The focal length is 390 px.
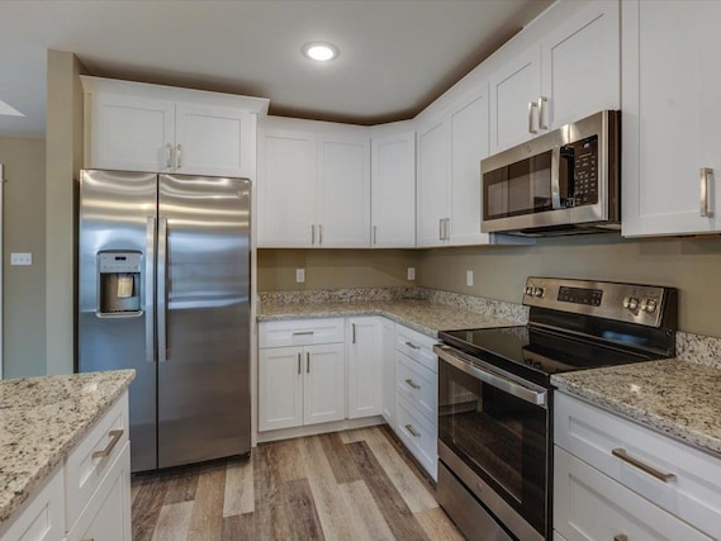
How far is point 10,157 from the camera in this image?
3.63 m

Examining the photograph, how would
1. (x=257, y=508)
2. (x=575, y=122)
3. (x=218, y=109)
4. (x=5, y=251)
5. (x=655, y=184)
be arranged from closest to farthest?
(x=655, y=184) → (x=575, y=122) → (x=257, y=508) → (x=218, y=109) → (x=5, y=251)

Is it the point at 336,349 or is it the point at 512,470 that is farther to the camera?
the point at 336,349

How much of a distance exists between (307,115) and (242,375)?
2032 mm

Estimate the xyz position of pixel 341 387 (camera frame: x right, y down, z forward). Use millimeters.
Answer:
(-131, 828, 2794)

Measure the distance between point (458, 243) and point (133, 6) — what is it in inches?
78.9

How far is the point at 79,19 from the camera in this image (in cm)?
192

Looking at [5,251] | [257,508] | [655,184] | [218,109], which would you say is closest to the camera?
[655,184]

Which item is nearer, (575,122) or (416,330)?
(575,122)

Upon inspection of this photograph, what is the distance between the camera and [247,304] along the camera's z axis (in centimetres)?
243

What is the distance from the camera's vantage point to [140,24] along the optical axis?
1.95 metres

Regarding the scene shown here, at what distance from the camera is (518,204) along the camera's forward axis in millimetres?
1765

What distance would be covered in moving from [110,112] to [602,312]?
2829 mm

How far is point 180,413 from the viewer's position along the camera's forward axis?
2.33m

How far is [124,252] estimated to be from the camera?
2.22 meters

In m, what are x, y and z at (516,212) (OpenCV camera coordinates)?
(0.72, -0.27, 1.78)

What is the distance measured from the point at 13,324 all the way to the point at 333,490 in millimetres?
3416

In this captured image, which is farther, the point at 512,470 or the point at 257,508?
the point at 257,508

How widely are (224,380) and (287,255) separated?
3.79 ft

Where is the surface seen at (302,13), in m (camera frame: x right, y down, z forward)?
(-0.27, -1.20, 1.84)

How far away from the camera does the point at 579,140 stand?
1439mm

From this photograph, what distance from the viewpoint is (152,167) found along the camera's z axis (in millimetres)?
2425

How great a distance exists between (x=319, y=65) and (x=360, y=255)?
60.7 inches
